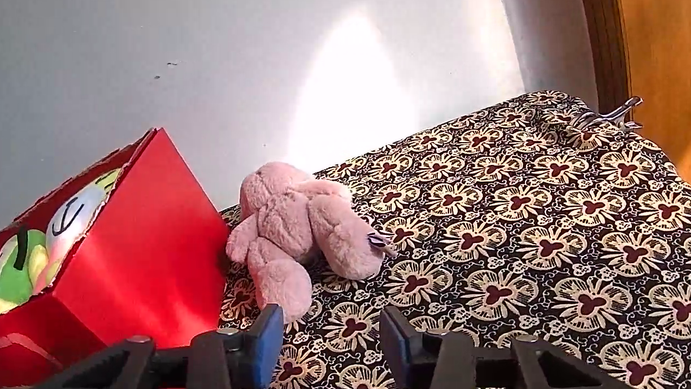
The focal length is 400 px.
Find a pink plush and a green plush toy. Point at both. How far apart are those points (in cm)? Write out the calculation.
Pink plush: pixel (294, 215), depth ≈ 29.5 cm
Green plush toy: pixel (7, 281), depth ≈ 23.9 cm
Difference across the image ≈ 23.5 cm
Depth difference = 29.5 - 23.9 = 5.6 cm
Straight-line distance = √(difference across the image² + depth difference²) = √(23.5² + 5.6²) = 24.2 cm
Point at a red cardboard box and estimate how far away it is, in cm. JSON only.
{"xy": [146, 271], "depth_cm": 23.1}
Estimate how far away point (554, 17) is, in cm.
35.4
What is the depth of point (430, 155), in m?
0.363
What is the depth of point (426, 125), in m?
0.419
